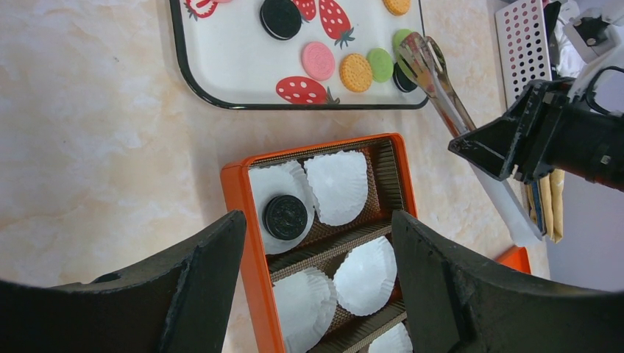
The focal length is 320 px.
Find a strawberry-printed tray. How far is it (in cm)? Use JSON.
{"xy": [239, 64], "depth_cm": 32.1}
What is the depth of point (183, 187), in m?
0.29
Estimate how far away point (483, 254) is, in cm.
55.8
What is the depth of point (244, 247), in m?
0.28
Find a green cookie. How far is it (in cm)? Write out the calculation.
Location: (377, 58)
Opposite edges: (376, 49), (386, 80)
Span in pixels = √((386 - 376)² + (80 - 49)²) = 33 px
Physical span ≈ 4.4 cm
Distance from the camera = focal length · physical span / span in pixels = 320 · 4.4 / 33 = 42.7 cm
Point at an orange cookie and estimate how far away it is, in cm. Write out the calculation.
Location: (356, 71)
Opposite edges: (356, 54), (356, 92)
Span in pixels = 92 - 54 = 38 px
Physical span ≈ 4.9 cm
Distance from the camera = focal length · physical span / span in pixels = 320 · 4.9 / 38 = 41.3 cm
